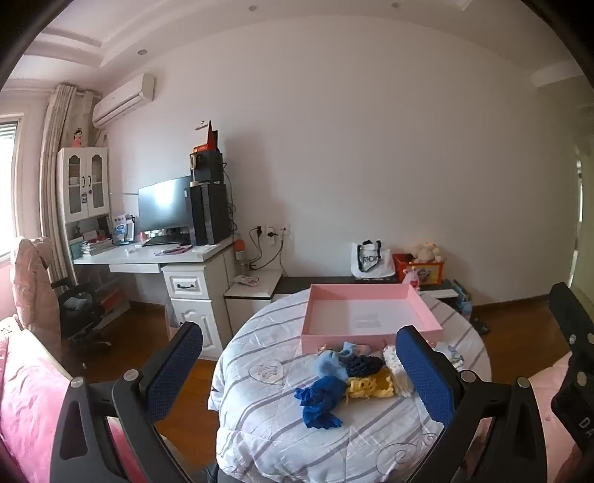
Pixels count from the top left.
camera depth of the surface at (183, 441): 0.8 m.
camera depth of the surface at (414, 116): 1.3 m.
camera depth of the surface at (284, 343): 0.4 m.
